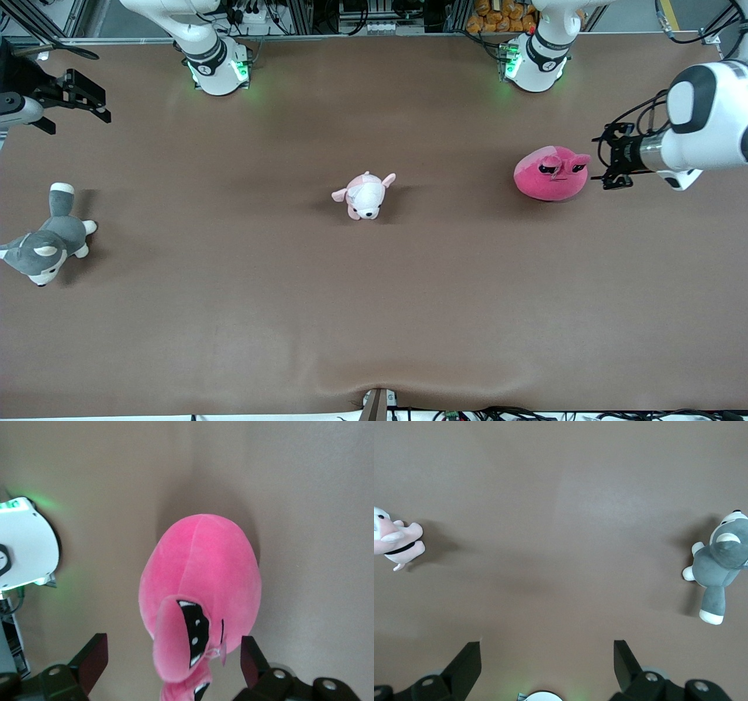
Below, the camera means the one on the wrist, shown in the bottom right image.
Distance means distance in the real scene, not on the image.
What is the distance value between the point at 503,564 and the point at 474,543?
3.95 inches

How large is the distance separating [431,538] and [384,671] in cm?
46.7

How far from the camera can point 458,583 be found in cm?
66.4

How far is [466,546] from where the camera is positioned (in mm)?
645

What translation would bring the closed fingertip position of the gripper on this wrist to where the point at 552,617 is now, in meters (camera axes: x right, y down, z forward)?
(-0.019, 0.107, 0.508)

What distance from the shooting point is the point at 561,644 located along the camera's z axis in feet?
2.246

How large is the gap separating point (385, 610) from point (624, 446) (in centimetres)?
84.5

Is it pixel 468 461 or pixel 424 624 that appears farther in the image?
pixel 424 624

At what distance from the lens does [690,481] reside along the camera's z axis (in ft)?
1.956

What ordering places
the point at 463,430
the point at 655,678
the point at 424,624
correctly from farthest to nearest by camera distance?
1. the point at 424,624
2. the point at 463,430
3. the point at 655,678

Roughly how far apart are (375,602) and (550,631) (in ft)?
1.773

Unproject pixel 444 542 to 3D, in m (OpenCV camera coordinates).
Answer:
(-0.338, -0.056, 0.645)

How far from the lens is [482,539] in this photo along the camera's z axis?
2.100 feet

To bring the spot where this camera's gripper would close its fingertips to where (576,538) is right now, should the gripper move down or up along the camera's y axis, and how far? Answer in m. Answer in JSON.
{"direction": "up", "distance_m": 0.125}

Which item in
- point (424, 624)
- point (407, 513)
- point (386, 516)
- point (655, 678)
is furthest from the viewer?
point (424, 624)

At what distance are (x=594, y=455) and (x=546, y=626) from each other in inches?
19.70

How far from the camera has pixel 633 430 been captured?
22.89 inches

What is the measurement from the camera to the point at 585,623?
0.671m

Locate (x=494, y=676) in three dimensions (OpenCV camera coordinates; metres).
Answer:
(-0.214, 0.364, 0.710)

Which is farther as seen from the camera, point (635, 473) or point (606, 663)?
point (606, 663)

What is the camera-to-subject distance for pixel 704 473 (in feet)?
1.942

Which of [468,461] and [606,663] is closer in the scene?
[468,461]

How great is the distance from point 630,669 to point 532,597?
0.565 metres

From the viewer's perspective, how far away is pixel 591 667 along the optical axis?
69.4 cm

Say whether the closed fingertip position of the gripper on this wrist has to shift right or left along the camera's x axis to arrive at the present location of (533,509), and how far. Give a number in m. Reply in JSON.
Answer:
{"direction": "left", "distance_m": 0.069}

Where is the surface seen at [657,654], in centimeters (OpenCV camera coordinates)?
(28.7, 28.1, 68.0)

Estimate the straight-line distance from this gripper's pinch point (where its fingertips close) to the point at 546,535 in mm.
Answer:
489
